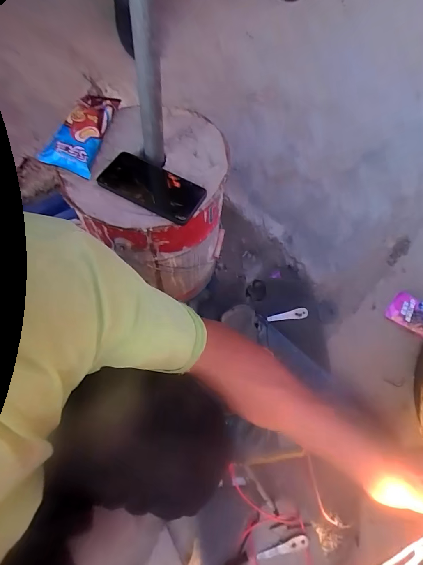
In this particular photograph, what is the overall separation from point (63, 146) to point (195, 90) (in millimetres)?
687

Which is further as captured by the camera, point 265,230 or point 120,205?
point 265,230

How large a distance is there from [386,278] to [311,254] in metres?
0.203

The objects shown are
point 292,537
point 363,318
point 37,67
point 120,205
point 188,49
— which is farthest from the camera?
point 188,49

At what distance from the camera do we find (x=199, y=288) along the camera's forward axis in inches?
32.16

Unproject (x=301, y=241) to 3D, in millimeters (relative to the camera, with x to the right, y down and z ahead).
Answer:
(235, -108, 860)

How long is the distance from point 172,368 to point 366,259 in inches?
27.52

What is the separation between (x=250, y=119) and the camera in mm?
1003

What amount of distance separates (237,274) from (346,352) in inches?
13.09

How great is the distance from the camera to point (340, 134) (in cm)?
94.8

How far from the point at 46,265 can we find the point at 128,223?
27.0 cm

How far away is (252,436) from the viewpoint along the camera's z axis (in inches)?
24.96

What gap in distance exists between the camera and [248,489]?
0.613 meters

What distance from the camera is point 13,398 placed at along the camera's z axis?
0.748 ft

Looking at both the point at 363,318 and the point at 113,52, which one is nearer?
the point at 363,318

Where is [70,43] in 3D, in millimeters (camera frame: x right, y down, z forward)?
(-423, -715, 987)

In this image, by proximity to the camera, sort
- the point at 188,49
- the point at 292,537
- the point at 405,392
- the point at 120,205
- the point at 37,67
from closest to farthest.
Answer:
the point at 120,205, the point at 292,537, the point at 405,392, the point at 37,67, the point at 188,49

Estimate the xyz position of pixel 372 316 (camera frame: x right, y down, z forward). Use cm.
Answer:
(40.2, 8.3, 82.0)

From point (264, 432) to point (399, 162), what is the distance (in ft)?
2.915

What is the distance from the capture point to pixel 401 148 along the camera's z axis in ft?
3.298

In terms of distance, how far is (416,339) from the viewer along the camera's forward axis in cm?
78.2

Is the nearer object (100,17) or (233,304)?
(233,304)

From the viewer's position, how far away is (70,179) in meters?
0.538
